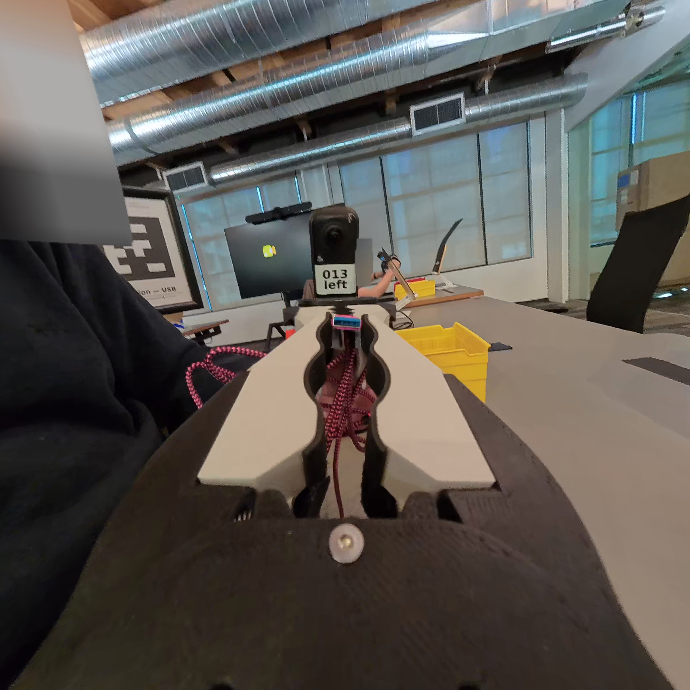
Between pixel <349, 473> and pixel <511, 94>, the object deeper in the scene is pixel <511, 94>.
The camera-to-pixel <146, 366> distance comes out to 14.3 inches.
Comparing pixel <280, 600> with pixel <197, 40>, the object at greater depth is pixel <197, 40>.
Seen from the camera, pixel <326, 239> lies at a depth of 10.3 inches.
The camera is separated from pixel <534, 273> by 191.0 inches.
